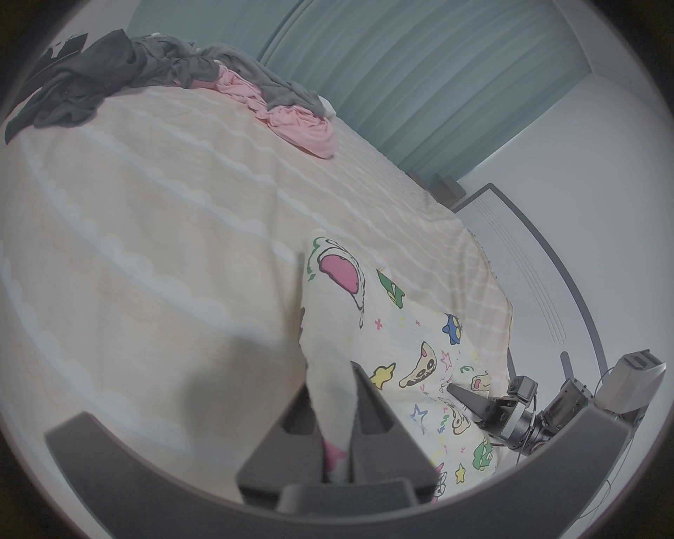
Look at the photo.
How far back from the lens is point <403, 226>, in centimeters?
41.3 cm
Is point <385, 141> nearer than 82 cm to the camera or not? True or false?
False
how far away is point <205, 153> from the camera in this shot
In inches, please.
6.2 in
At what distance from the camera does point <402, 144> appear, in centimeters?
116.3 cm
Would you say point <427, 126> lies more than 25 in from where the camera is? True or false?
True
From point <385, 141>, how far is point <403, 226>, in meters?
1.139 m
